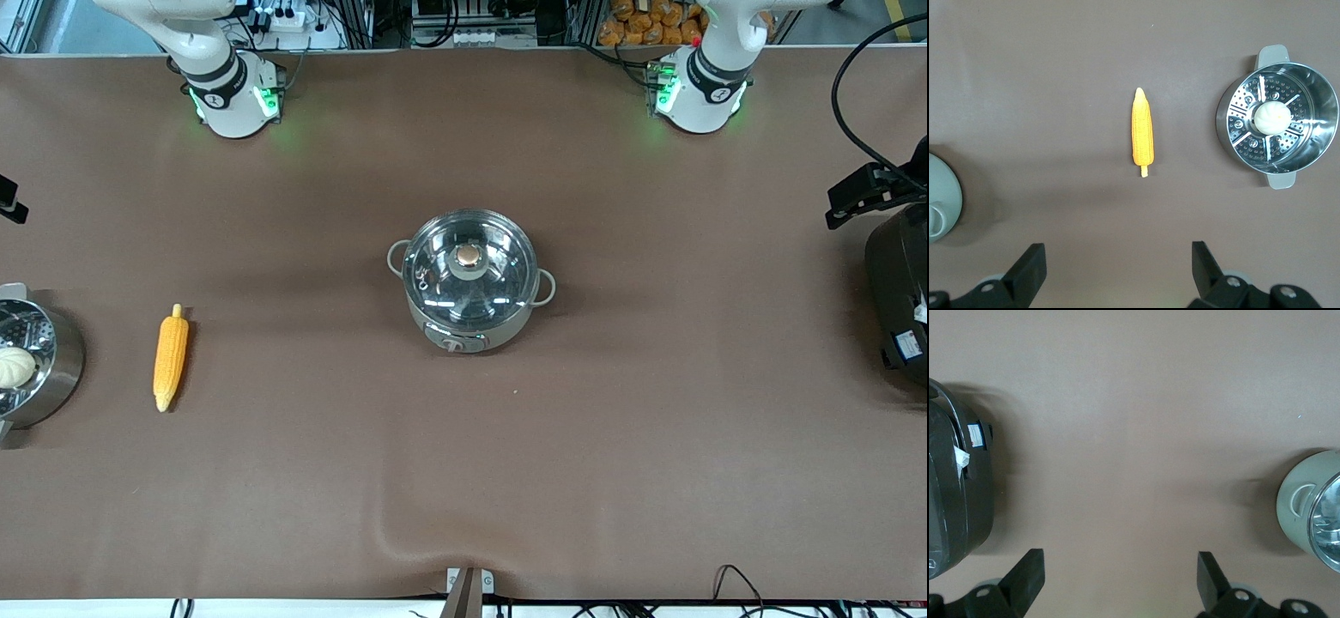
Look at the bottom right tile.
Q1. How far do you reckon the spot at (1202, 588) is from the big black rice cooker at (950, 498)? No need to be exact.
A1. About 19 inches

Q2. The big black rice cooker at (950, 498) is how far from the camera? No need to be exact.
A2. About 18 inches

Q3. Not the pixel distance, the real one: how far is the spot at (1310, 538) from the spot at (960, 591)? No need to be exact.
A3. About 33 inches

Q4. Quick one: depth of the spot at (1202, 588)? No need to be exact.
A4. About 6 inches

